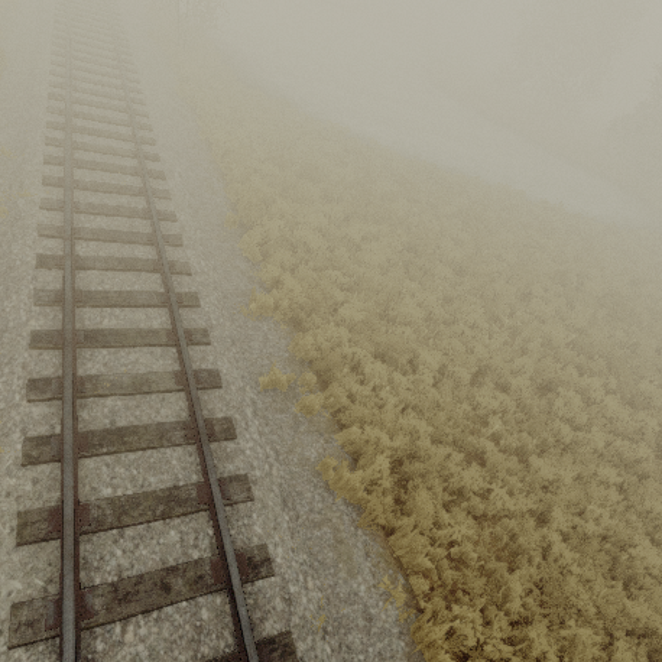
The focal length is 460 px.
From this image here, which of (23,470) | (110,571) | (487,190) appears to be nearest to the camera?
(110,571)

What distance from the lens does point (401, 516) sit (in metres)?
6.68

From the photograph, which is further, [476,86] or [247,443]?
[476,86]

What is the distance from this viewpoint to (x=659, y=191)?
33.7 metres

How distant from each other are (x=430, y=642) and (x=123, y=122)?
1446cm

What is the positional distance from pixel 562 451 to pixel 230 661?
25.3 feet

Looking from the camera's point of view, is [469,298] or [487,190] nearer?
[469,298]

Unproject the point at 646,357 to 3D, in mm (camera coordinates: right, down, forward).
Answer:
(9143, 805, 12863)

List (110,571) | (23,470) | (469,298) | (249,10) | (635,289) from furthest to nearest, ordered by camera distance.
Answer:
(249,10) > (635,289) > (469,298) > (23,470) > (110,571)

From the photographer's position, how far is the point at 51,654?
4.15 metres

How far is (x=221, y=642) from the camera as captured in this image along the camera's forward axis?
4.53 m

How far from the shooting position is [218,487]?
5.62 meters

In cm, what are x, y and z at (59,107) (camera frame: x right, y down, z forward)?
(-710, -580, 1321)

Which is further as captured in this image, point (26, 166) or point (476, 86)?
point (476, 86)

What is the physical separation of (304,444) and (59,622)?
11.8 feet

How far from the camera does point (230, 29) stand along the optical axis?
32.2 m

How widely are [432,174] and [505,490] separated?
15497 millimetres

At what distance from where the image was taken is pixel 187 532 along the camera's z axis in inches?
210

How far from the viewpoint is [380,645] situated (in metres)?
5.00

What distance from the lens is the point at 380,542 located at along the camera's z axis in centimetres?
619

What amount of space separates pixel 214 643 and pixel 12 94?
1496cm
